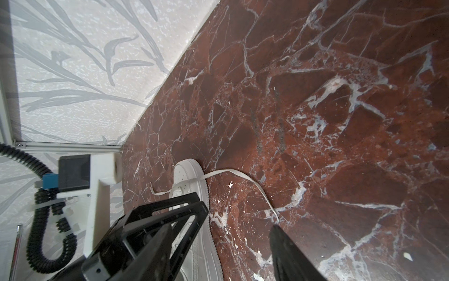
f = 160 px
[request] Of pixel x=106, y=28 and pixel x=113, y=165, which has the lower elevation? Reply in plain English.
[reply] Of pixel x=106, y=28 and pixel x=113, y=165, pixel x=106, y=28 is lower.
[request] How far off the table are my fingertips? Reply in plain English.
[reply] The tool tip's height over the table is 19.4 centimeters.
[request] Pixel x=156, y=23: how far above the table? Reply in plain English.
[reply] Pixel x=156, y=23 is 8.3 centimeters above the table.
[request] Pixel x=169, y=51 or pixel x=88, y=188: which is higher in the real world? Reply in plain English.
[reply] The one that's higher is pixel x=88, y=188.
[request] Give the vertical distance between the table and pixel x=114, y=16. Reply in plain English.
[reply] Relative to the table, the height of pixel x=114, y=16 is 17.3 centimeters.
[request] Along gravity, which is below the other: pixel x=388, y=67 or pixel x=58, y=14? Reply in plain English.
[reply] Of pixel x=388, y=67 and pixel x=58, y=14, pixel x=388, y=67 is lower.
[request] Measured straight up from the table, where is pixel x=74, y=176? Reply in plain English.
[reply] Relative to the table, the height of pixel x=74, y=176 is 24.9 centimeters.
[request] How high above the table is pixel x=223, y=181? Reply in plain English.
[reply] Measured up from the table, pixel x=223, y=181 is at 0.0 centimeters.
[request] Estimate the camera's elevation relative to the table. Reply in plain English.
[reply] The camera is 26.5 centimeters above the table.
